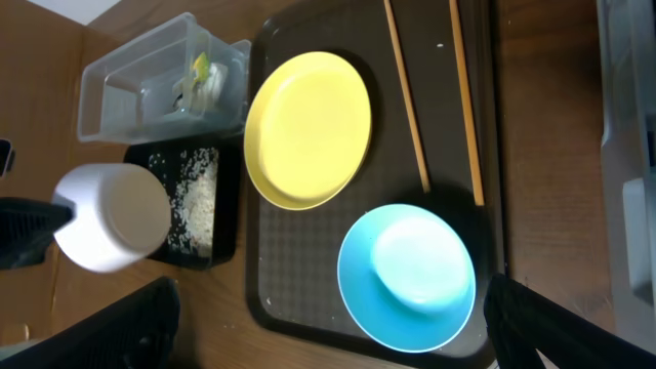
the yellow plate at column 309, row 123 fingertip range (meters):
0.326
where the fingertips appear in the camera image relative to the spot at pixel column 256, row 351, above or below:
above
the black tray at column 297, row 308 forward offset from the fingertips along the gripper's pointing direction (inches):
8.7
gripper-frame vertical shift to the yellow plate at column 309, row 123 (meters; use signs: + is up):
-0.031
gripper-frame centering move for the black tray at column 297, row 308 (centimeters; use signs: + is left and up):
+3.3, -22.3
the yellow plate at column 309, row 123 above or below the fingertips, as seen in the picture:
above
